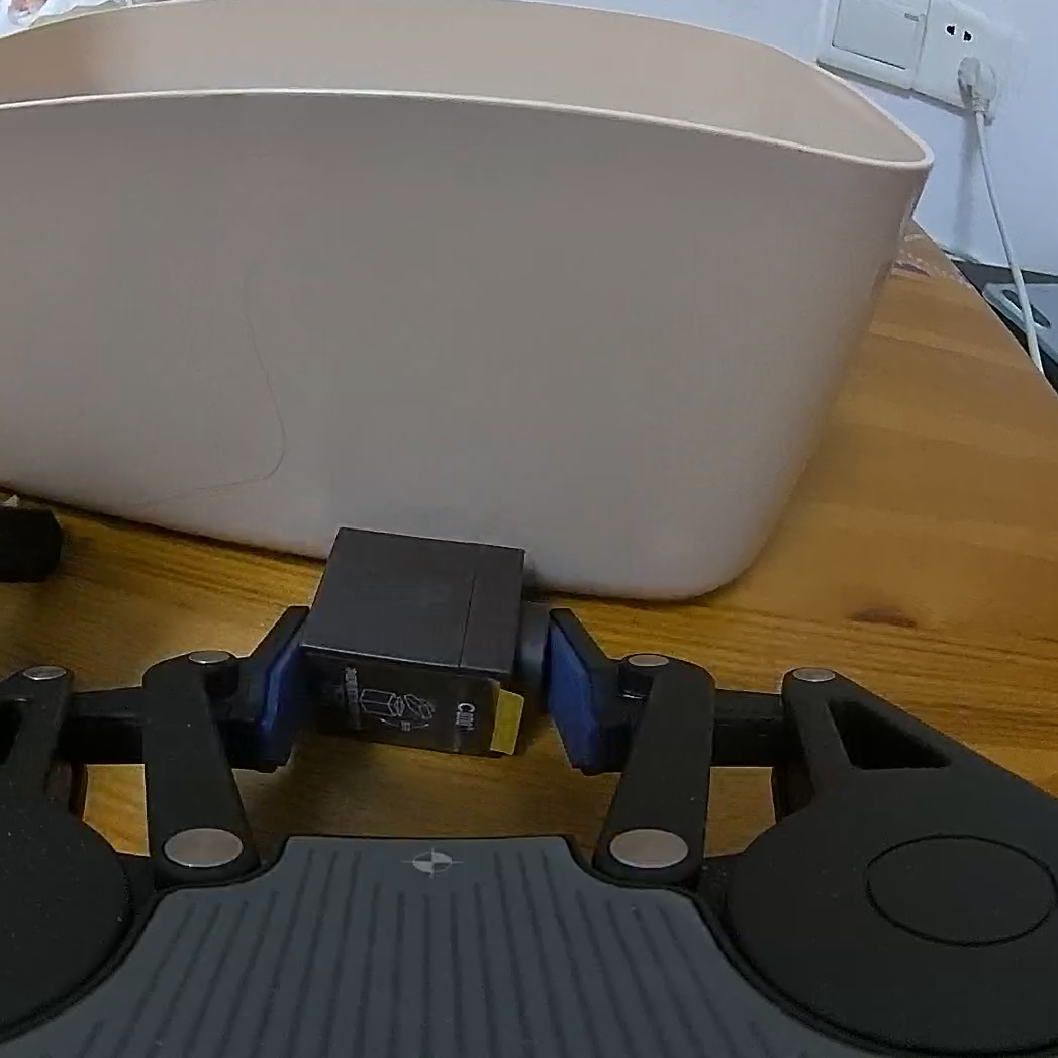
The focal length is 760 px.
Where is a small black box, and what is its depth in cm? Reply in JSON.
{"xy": [410, 640], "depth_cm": 12.2}
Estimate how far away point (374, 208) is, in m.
0.112
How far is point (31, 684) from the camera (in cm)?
8.4
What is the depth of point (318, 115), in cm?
10.2
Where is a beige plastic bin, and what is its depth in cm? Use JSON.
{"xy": [275, 271], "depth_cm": 12.2}
